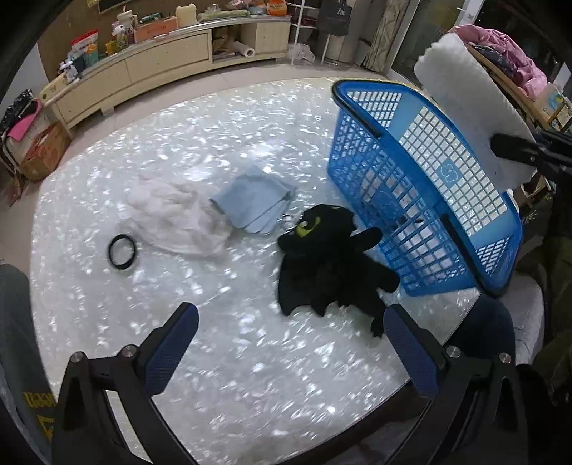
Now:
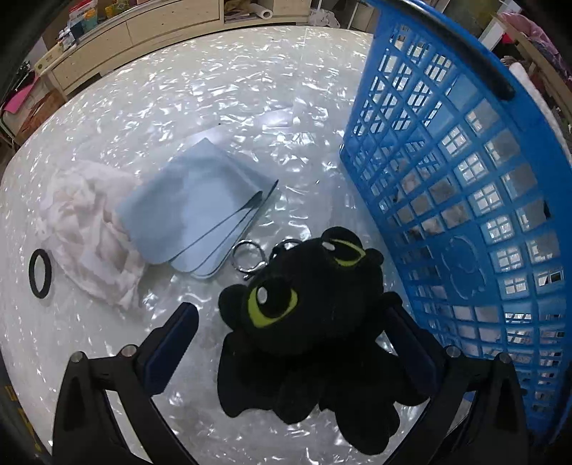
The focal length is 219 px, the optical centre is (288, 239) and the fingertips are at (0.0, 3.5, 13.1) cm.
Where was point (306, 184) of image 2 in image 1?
[311, 187]
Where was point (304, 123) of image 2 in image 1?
[304, 155]
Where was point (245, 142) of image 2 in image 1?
[274, 168]
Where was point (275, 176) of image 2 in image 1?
[294, 184]
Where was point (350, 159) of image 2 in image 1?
[333, 173]
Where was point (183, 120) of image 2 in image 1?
[232, 154]
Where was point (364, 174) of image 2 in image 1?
[341, 180]
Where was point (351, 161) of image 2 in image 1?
[333, 174]
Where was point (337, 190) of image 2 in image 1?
[328, 189]
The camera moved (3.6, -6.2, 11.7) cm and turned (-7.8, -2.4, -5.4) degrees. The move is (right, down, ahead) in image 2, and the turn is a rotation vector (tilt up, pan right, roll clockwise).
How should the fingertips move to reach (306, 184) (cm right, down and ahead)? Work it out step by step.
Same point in image 1: (311, 187)
Lens distortion: small
With the camera's turn undone = (311, 187) rotated by (7.8, 2.4, 5.4) degrees = (328, 157)
Parallax in y = 157 − 184 = -27 px
Pixels from centre = 157 − 239 = -82 px
Depth = (focal length × move down − pixels from centre × move ahead) / parallax = (219 × (-6.2) − (-82) × 11.7) / (-27) = (-1357.8 − (-959.4)) / (-27) = -398.4 / (-27) = 14.8 cm
Right of the camera = (x − centre x) × depth / focal length = (306 − 288) × 14.8 / 219 = 1.2 cm
Down from the camera = (y − centre y) × depth / focal length = (184 − 239) × 14.8 / 219 = -3.7 cm
From the fingertips = (right, down, depth) − fingertips = (1.2, -3.7, 14.8) − (0.0, 3.5, 13.1) = (1.2, -7.2, 1.7) cm
Between the fingers? no
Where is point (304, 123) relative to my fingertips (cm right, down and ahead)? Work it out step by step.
Same point in image 1: (304, 155)
Lens distortion: too large to triangulate
Depth ≈ 16.2 cm
Right of the camera ≈ 1.3 cm
Down from the camera ≈ -9.5 cm
From the fingertips = (right, down, depth) − fingertips = (1.3, -9.5, 16.2) − (0.0, 3.5, 13.1) = (1.3, -13.0, 3.1) cm
Between the fingers? no
